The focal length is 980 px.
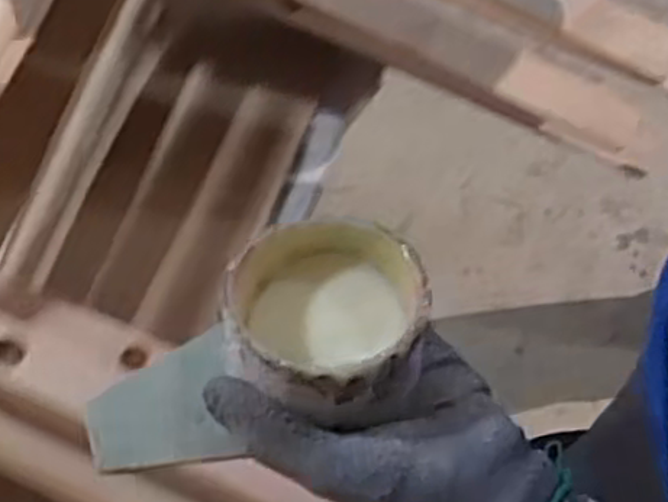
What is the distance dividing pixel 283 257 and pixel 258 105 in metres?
0.344

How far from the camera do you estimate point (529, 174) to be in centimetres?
153.2

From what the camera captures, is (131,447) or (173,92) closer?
(131,447)

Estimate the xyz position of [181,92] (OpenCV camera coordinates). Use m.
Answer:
(-0.116, -0.121, 0.751)

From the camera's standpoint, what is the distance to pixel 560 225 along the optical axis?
1521 millimetres

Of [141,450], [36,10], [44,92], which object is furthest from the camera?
[44,92]

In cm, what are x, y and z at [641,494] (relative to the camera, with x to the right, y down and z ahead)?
(19.7, 15.6, 62.7)

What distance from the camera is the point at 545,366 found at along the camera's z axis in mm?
1475

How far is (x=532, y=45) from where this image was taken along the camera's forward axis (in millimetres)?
658

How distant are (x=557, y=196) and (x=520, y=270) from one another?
12.9 centimetres

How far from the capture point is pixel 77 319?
626 mm

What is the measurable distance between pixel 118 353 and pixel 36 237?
0.101 metres

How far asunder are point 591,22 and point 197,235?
0.308 meters

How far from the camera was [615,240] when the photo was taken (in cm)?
151.3

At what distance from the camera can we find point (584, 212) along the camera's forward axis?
1.517 m

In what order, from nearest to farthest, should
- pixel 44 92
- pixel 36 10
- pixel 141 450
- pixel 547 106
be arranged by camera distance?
pixel 141 450
pixel 36 10
pixel 547 106
pixel 44 92

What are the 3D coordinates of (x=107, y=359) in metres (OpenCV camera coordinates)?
(-0.144, 0.069, 0.628)

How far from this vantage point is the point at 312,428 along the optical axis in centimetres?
38.3

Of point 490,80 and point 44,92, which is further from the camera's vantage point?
point 44,92

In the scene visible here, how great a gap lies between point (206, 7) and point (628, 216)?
0.931m

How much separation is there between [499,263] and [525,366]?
165 mm

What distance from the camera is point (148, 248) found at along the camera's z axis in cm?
72.3

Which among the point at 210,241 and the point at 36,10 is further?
the point at 210,241
